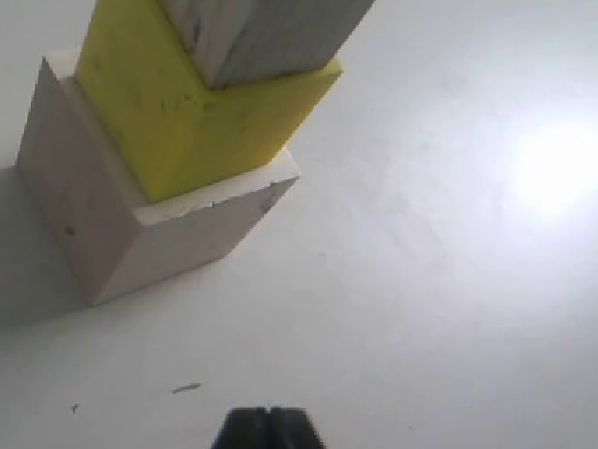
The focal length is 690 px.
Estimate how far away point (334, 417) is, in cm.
34.5
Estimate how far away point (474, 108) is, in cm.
50.6
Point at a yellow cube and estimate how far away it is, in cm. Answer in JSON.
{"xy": [193, 105], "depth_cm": 21.1}
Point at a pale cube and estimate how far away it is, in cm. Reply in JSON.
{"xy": [178, 242], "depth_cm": 28.6}
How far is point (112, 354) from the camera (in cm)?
30.7
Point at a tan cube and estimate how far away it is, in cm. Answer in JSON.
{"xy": [263, 20], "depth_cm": 18.8}
